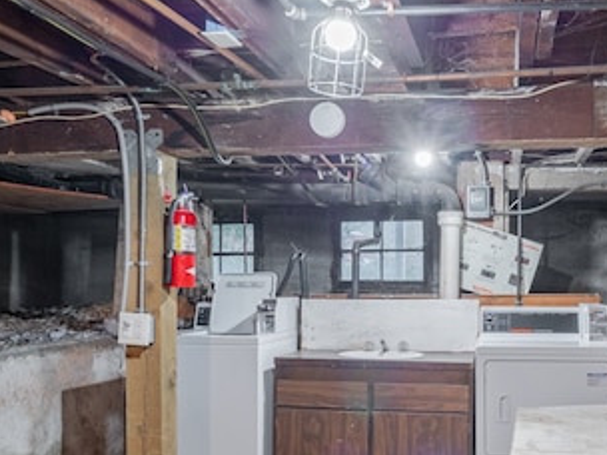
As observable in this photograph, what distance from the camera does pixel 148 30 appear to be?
7.36ft

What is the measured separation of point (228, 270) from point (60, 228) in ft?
5.23

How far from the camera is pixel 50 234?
668 centimetres

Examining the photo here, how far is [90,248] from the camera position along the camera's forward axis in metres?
6.61

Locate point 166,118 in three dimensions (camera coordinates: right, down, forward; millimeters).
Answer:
(-519, -412, 2818)

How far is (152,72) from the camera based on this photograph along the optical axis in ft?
7.72

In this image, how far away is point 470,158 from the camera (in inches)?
164

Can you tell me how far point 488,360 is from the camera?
3.33 m

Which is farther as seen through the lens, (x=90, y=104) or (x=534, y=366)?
(x=534, y=366)

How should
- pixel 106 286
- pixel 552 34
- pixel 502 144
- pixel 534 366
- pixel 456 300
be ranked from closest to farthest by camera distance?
pixel 552 34
pixel 502 144
pixel 534 366
pixel 456 300
pixel 106 286

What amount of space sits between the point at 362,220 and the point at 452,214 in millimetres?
2042

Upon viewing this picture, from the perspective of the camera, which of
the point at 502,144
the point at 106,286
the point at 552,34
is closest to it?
the point at 552,34

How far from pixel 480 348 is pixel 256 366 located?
1213 mm

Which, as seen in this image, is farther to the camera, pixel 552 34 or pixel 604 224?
pixel 604 224

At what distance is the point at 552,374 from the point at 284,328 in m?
1.62

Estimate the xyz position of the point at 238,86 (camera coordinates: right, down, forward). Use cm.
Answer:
(-21, -48, 250)

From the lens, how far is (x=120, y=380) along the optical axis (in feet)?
15.8

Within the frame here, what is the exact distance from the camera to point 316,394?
12.4 feet

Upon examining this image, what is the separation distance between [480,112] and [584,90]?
371mm

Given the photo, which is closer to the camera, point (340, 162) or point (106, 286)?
point (340, 162)

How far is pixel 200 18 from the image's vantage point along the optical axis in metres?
2.16

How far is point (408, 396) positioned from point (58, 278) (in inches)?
165

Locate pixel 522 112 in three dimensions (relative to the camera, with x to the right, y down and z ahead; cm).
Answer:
(80, -41, 249)
